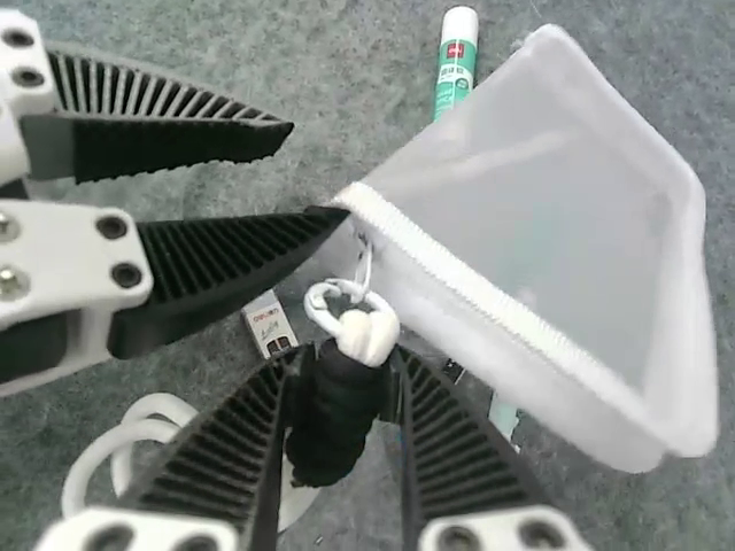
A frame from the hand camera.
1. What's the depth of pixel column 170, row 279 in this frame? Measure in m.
roughly 0.125 meters
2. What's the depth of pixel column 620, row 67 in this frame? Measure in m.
roughly 0.306 meters
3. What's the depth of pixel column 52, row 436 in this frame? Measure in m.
roughly 0.222 meters
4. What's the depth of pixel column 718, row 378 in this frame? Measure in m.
roughly 0.265 meters
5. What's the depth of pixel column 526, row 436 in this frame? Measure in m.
roughly 0.245 meters
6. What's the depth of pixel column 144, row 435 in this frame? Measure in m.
roughly 0.214 meters
